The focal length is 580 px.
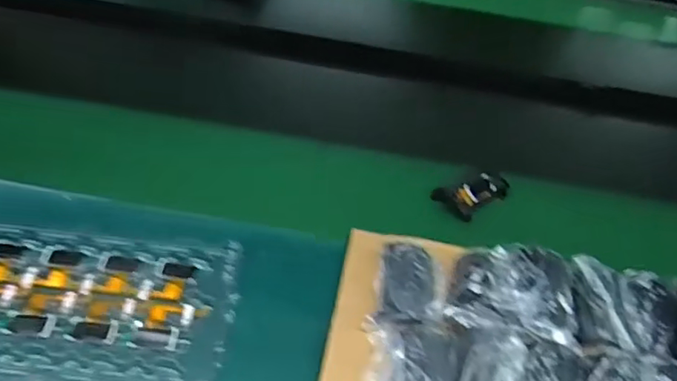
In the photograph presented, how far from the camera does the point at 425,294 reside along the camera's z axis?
45.3 cm

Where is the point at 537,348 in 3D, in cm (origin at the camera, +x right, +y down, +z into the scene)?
(14.9, 11.7, 43.7)

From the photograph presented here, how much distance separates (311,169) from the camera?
0.599 m

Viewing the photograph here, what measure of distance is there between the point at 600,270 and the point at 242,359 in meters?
0.302

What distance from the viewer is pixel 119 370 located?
41.2 cm

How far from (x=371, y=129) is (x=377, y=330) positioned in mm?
750

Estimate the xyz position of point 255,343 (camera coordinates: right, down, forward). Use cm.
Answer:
(-6.1, 11.3, 43.3)

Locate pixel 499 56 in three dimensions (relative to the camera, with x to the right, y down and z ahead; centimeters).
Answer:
(30.7, -25.6, 108.5)

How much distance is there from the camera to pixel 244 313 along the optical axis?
1.469ft

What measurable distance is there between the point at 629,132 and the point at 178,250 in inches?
40.24

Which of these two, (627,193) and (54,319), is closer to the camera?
(54,319)

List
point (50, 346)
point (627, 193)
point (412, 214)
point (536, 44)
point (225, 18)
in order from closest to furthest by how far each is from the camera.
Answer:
point (50, 346), point (412, 214), point (225, 18), point (536, 44), point (627, 193)

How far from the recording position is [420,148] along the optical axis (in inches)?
46.43

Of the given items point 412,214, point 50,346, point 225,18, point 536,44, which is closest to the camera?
point 50,346

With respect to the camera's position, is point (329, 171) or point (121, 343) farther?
point (329, 171)

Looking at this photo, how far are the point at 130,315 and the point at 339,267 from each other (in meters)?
0.166

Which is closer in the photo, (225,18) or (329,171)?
(329,171)

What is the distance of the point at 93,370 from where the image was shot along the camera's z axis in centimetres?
41.1

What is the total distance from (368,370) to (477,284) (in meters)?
0.110

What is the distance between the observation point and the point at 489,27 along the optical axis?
3.435ft

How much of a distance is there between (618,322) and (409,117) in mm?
742

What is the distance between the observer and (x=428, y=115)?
115.2cm

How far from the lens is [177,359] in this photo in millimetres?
422
